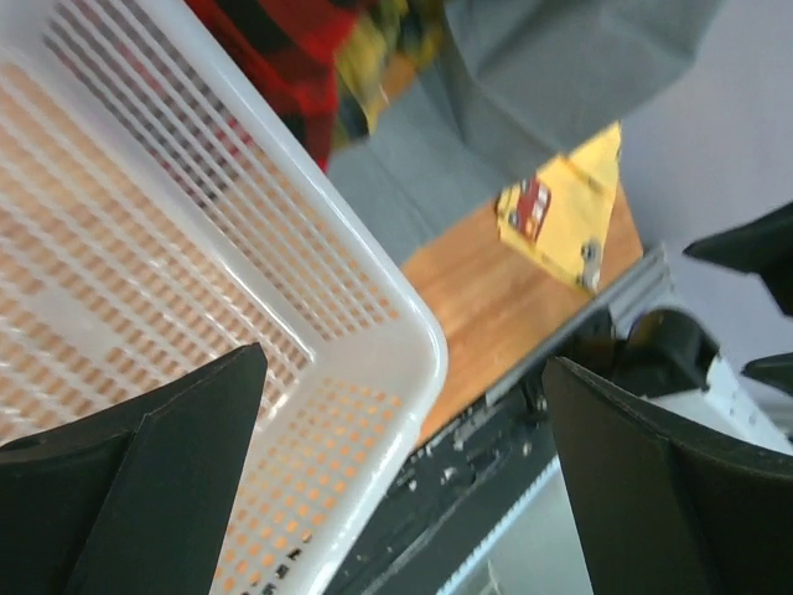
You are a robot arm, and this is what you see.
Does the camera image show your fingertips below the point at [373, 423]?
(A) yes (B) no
B
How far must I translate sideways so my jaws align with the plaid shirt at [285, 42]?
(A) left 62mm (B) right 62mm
A
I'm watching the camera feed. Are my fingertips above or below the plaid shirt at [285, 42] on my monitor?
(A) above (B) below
B
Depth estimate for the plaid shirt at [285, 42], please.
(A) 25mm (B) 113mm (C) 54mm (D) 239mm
D
